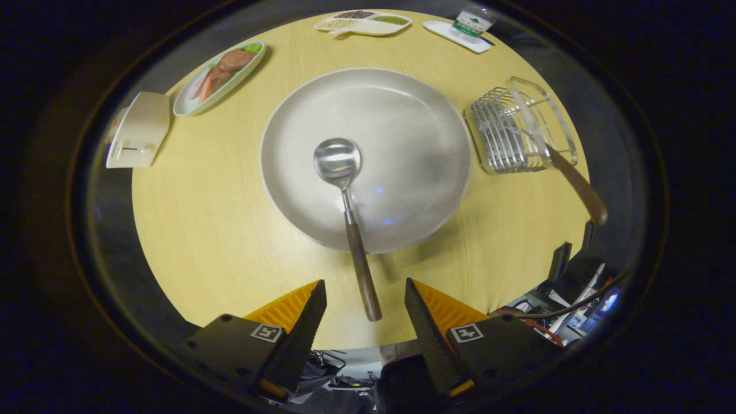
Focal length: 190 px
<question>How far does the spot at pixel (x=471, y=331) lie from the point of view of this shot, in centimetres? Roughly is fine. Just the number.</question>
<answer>6</answer>
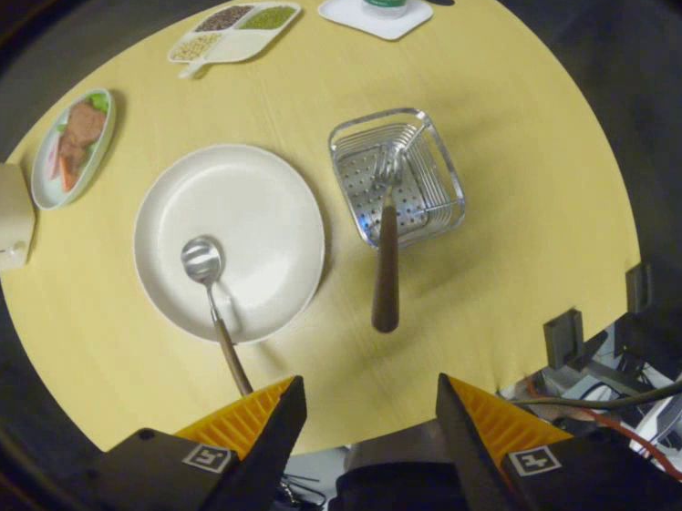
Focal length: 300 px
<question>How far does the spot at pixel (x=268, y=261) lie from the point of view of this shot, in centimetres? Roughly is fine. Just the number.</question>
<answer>29</answer>
